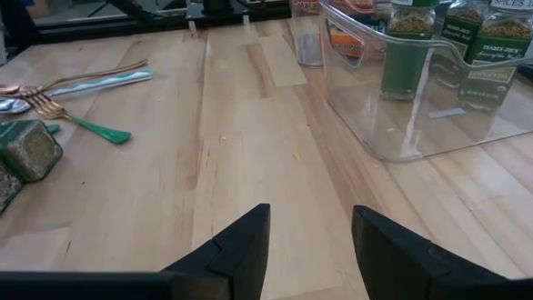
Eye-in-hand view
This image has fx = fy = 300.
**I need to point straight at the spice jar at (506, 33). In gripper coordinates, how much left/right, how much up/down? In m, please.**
Shift 0.173m right and 0.072m up.

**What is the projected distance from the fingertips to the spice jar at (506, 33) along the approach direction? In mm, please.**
The spice jar at (506, 33): 175mm.

